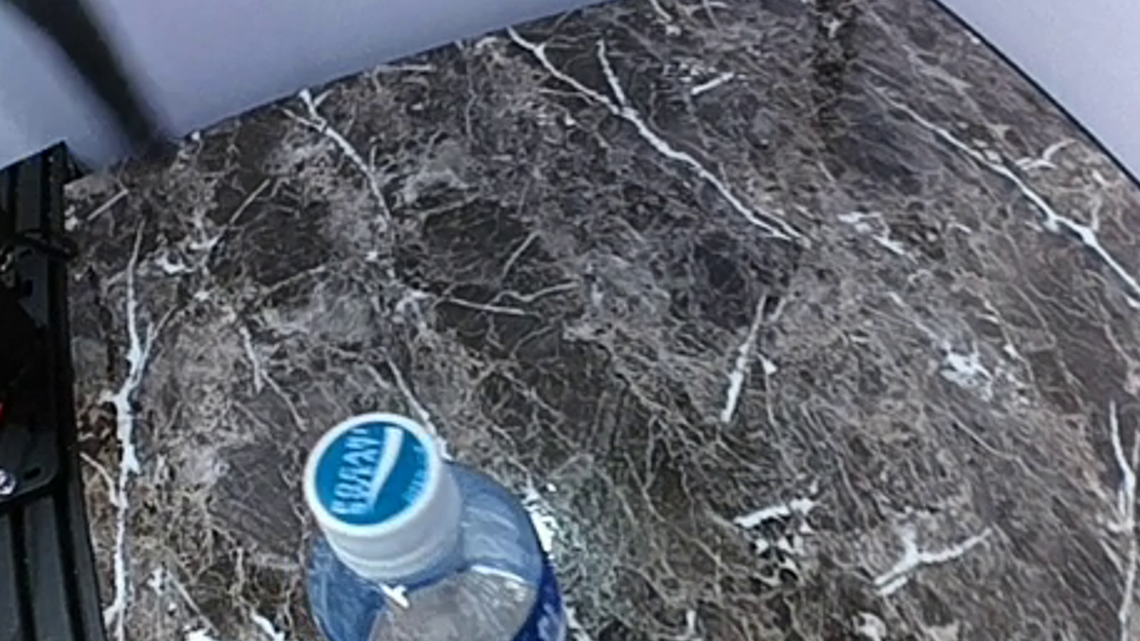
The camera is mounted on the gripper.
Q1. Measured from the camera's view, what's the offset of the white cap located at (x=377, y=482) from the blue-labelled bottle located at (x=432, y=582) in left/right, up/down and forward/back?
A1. 0.009 meters left / 0.024 meters up / 0.018 meters back

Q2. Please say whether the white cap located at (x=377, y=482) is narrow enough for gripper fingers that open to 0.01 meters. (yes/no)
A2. no

